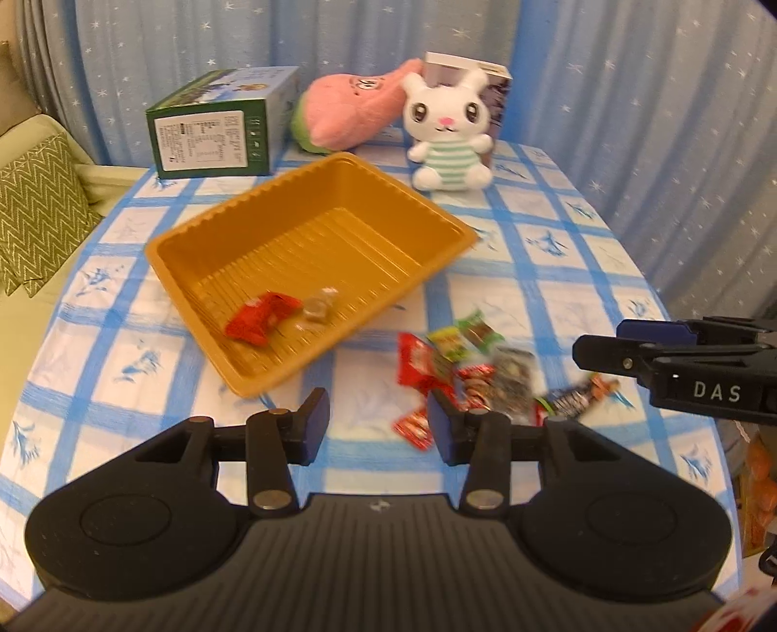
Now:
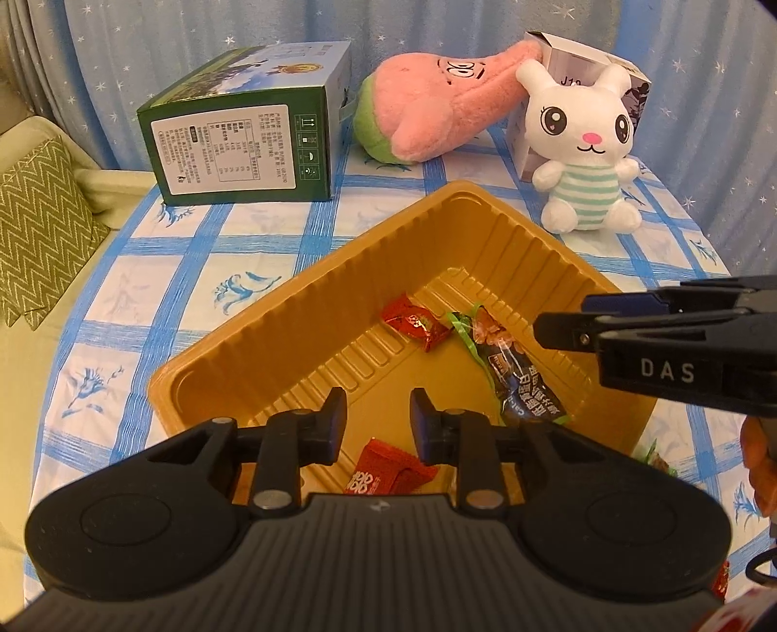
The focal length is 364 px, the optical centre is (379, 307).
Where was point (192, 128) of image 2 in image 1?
[182, 124]
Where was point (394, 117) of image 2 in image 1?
[315, 119]
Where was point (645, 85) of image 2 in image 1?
[506, 81]
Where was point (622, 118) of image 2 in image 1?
[472, 105]
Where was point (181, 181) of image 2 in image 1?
[172, 161]
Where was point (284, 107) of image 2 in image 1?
[241, 112]
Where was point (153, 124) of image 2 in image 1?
[156, 121]
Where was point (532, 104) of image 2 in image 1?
[408, 103]
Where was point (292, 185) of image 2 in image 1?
[244, 164]
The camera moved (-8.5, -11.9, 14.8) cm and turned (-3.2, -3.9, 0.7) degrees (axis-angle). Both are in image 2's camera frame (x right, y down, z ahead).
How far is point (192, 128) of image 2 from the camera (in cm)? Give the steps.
Match in image 1: (182, 124)
Lens distortion: too large to triangulate
Depth by eye ≈ 29.1 cm
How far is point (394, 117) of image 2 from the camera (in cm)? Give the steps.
Match in image 1: (315, 119)
Lens distortion: too large to triangulate
Depth by eye ≈ 34.6 cm
